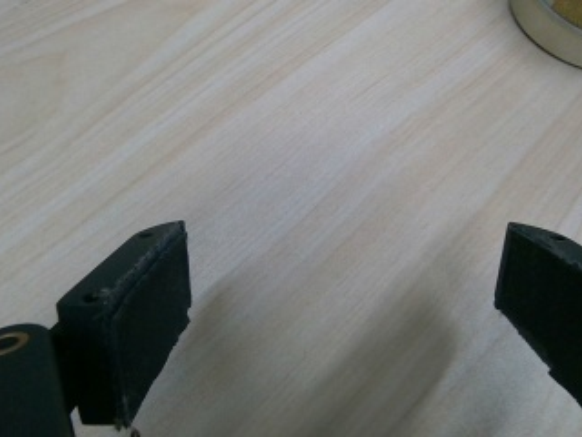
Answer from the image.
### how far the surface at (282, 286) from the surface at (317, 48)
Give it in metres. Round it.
0.10 metres

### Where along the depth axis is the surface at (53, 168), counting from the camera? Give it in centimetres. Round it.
13 centimetres

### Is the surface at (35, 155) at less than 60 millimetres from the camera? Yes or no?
no

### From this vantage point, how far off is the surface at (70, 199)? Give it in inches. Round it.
5 inches

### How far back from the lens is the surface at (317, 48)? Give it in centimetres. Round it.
15 centimetres

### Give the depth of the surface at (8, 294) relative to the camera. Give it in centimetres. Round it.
12 centimetres

